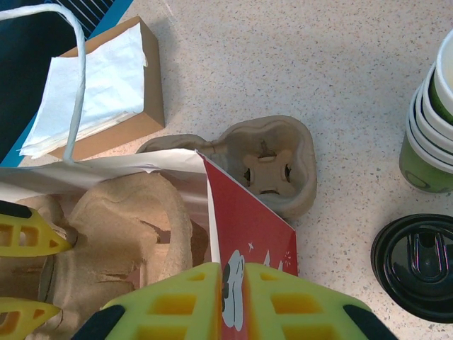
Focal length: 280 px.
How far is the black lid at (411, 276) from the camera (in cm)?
24.9
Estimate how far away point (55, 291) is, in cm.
15.1
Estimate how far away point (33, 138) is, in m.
0.45
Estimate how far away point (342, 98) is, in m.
0.37
